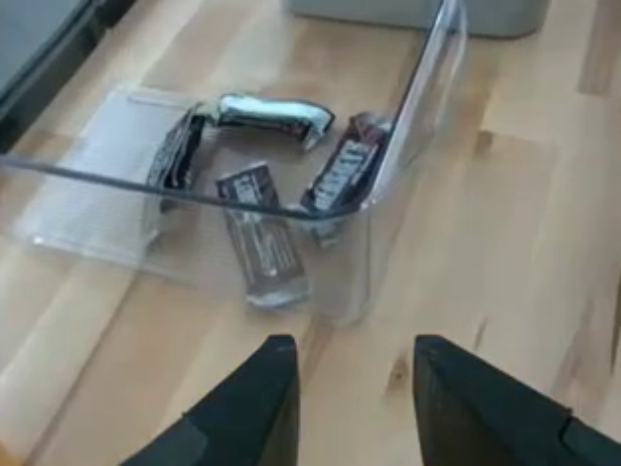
How far is pixel column 500, row 259 from where the picture was taken?
[a] 0.513 m [b] 0.310 m
b

depth from camera for pixel column 403, row 42
[a] 0.794 m [b] 0.216 m [c] 0.414 m [d] 1.520 m
c

What's the camera depth reading for pixel column 401, row 232?
[a] 0.326 m [b] 0.712 m
a

How far away does pixel column 456, row 393 sit from the point where this was shot?
[a] 0.083 m [b] 0.173 m
a

need distance pixel column 144, row 208 to pixel column 456, row 393
[a] 0.163 m [b] 0.295 m
b

